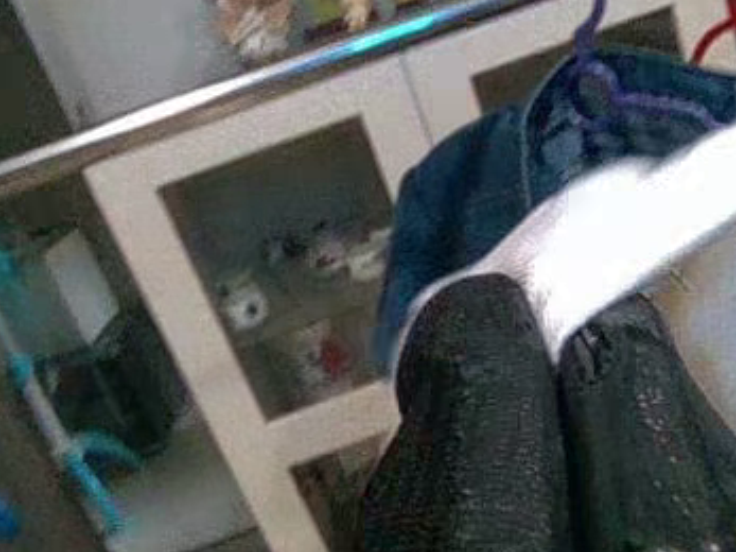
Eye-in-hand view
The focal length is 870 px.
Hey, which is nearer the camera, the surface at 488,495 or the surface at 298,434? The surface at 488,495 is the nearer one.
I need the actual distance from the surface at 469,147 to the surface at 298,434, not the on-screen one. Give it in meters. Roughly 0.524 m.
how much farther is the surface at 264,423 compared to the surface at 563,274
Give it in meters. Around 0.923 m deeper.
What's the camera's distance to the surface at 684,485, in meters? I'd estimate 0.061 m.
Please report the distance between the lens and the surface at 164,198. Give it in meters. I'd estimate 0.946 m.
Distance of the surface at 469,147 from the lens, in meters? 0.594 m, roughly.
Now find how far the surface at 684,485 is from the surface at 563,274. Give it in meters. 0.030 m or so.
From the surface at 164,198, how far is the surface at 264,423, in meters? About 0.279 m apart.
